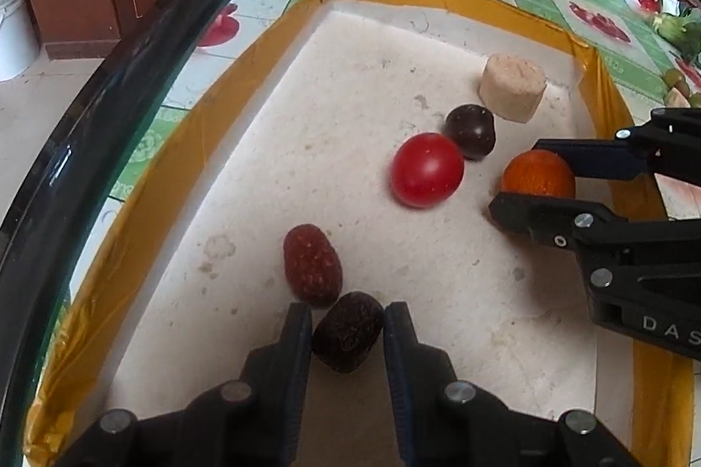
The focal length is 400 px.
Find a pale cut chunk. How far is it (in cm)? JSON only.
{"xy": [512, 85], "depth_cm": 19.4}
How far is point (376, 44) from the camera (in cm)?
23.5
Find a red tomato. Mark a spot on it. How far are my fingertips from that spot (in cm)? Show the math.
Where the fingertips would meet: at (344, 315), depth ≈ 13.1 cm
Red tomato: at (429, 161), depth ≈ 15.4 cm
Ahead = object depth − fingertip depth = 15.4 − 13.1 = 2.3 cm
Right of the fingertips ≈ 3.3 cm
Down from the fingertips ≈ -5.4 cm
Straight-line distance = √(ahead² + right² + down²) = √(2.3² + 3.3² + (-5.4)²) = 6.7 cm
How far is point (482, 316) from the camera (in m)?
0.147
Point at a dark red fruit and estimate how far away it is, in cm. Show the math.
Pixel: (312, 270)
Opposite edges: (287, 278), (336, 254)
Size in the image = √((336 − 287)² + (278 − 254)²) = 55 px
Actual size ≈ 1.9 cm
Depth = focal length × actual size / size in the image = 400 × 1.9 / 55 = 13.8 cm
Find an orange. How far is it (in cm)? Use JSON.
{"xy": [534, 173], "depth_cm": 15.6}
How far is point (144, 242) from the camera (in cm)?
11.9
